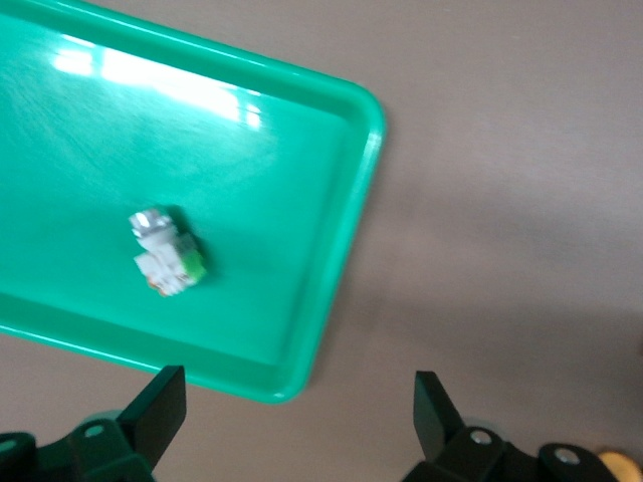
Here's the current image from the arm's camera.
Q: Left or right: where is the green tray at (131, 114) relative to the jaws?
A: Left
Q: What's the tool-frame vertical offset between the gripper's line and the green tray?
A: 5.8 in up
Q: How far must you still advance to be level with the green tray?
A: ~5.2 in
